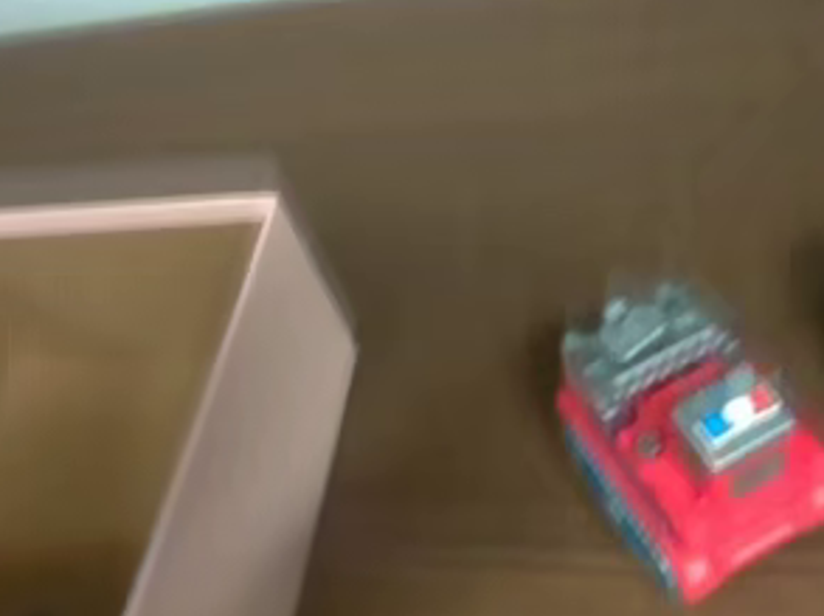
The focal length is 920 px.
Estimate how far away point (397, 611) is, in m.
0.344
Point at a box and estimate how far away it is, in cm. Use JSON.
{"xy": [29, 443], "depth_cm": 42.5}
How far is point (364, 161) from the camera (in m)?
0.513
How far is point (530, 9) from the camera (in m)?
0.577
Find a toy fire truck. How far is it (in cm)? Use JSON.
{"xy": [704, 459], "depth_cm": 27.4}
